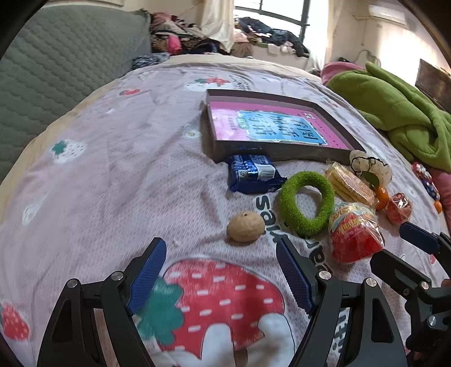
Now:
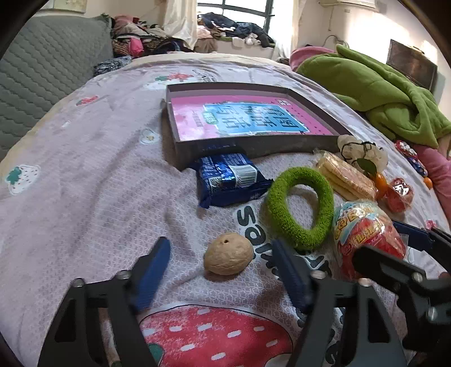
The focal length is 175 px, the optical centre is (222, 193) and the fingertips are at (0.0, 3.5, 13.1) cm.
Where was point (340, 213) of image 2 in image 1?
[335, 208]
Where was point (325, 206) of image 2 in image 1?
[326, 204]
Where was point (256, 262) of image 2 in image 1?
[265, 237]
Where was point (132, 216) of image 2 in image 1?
[175, 191]
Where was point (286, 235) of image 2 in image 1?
[291, 218]
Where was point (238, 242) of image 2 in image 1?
[254, 216]
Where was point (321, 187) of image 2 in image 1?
[325, 189]
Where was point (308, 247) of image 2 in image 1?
[306, 232]
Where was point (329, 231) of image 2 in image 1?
[326, 223]
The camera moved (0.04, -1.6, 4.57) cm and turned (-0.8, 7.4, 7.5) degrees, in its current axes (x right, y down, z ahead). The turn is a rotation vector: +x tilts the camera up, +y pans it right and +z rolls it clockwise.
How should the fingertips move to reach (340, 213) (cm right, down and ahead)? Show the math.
Match in image 1: (335, 208)
Lens distortion: large, but it mostly cancels out here
Corrected for the turn = (335, 208) rotated by (0.8, -7.4, -7.5) degrees = (306, 192)
Shift in x = 306 - 340 = -34 px
Pixels from centre = 306 - 222 = 84 px
Depth = (focal length * move right - pixels from centre * move ahead) / shift = (175 * 0.04 - 84 * 4.57) / (-34) = (7 - 383.88) / (-34) = -376.88 / (-34) = 11.1 cm
Right of the camera: about 9.0 cm
Down from the camera: about 1.5 cm
Offset = (right, down, depth) - fingertips = (9.0, 1.5, 11.1) - (0.0, 3.5, 13.1) = (9.0, -2.0, -2.0) cm
Would the fingertips close on that exact spot? no
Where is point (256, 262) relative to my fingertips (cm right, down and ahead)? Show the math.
Match in image 1: (265, 237)
Lens distortion: too large to triangulate
Depth: about 11.9 cm
Right of the camera: about 2.4 cm
Down from the camera: about 5.0 cm
Offset = (right, down, depth) - fingertips = (2.4, 5.0, 11.9) - (0.0, 3.5, 13.1) = (2.4, 1.5, -1.2) cm
Would the fingertips close on that exact spot? maybe
